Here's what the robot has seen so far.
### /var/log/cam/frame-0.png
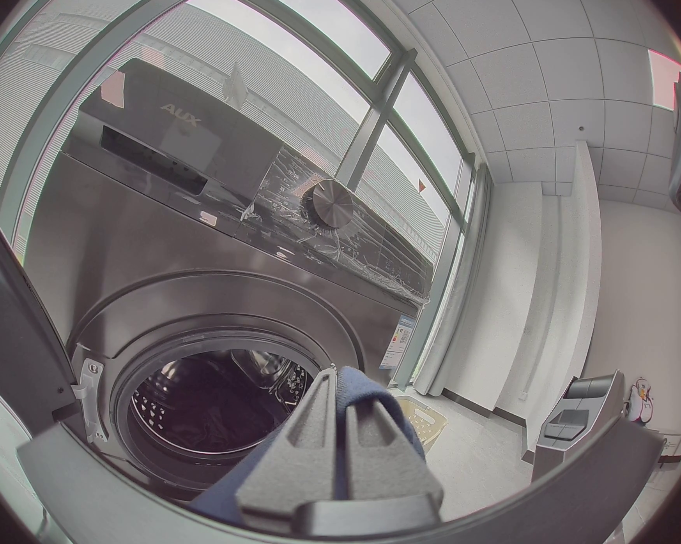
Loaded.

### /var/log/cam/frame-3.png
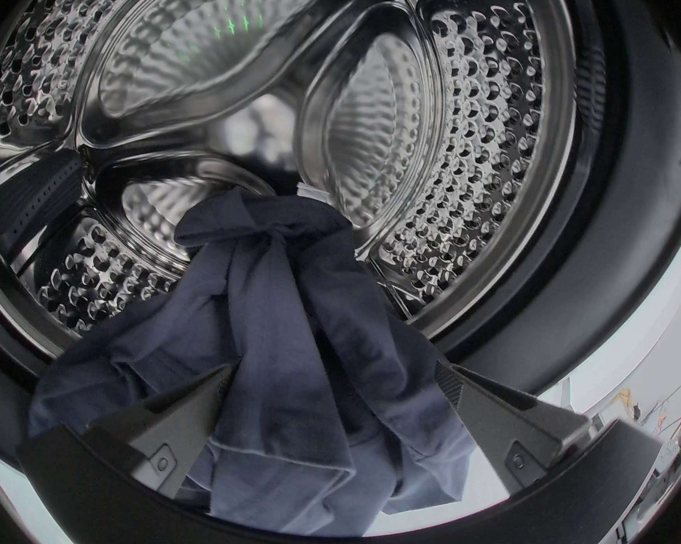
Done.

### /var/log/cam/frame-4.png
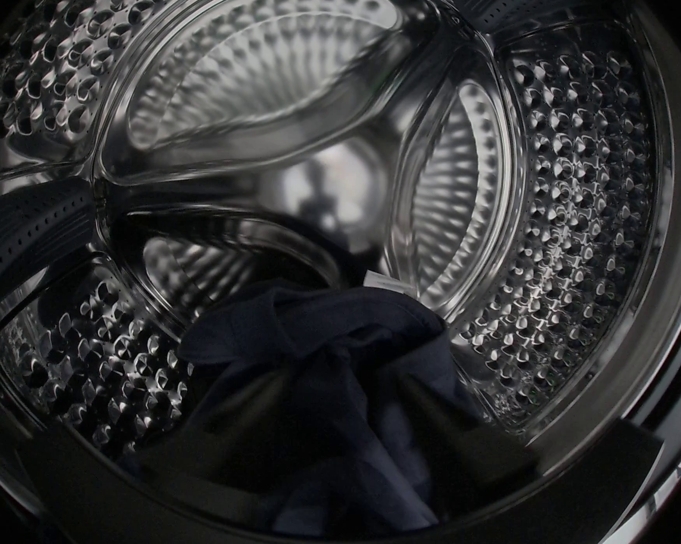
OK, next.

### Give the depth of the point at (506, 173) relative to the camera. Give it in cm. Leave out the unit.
19.0

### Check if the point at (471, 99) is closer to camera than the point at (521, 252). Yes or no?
Yes

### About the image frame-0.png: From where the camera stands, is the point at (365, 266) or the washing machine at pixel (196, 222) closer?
washing machine at pixel (196, 222)

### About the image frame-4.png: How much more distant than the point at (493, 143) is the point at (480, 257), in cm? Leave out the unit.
5.8

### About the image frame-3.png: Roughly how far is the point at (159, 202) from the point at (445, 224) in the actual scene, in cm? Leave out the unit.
39.5

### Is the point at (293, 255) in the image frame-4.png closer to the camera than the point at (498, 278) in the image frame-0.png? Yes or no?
Yes

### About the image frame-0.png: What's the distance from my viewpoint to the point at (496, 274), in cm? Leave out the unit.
194.4

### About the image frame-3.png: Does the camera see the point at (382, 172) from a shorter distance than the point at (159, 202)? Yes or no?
No

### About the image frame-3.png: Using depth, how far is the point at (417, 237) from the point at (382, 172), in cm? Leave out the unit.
11.4

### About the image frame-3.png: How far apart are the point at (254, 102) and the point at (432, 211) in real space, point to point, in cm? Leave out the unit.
27.0

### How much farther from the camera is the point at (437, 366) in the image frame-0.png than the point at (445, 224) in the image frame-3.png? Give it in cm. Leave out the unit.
163.9

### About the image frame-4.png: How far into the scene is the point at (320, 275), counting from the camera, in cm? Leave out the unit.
18.1

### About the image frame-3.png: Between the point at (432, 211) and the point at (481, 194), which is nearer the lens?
point at (481, 194)

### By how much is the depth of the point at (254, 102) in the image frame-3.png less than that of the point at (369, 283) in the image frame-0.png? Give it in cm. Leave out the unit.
13.9

